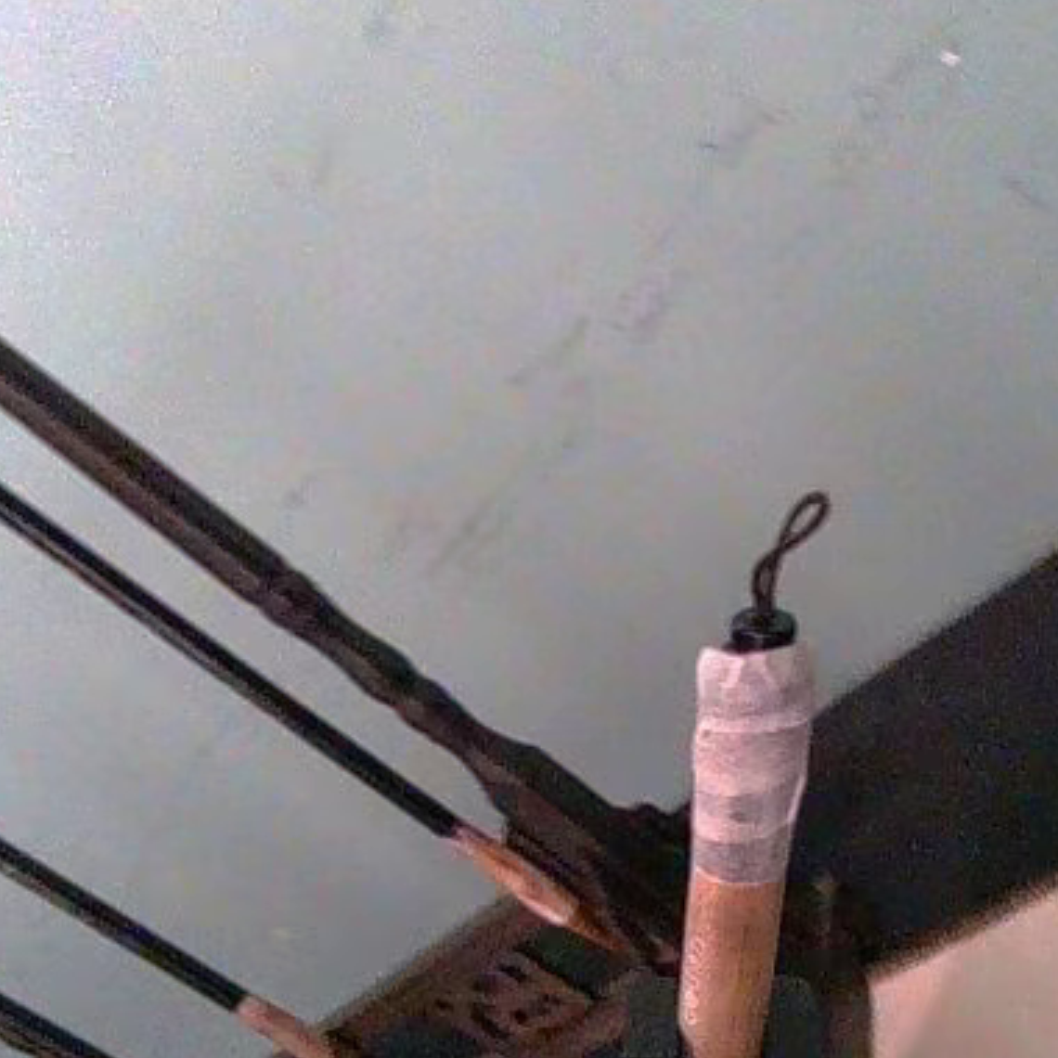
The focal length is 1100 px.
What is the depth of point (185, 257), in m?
0.388
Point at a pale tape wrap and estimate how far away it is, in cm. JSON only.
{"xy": [758, 700], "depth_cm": 12.1}
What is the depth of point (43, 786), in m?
0.585
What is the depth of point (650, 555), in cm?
43.6
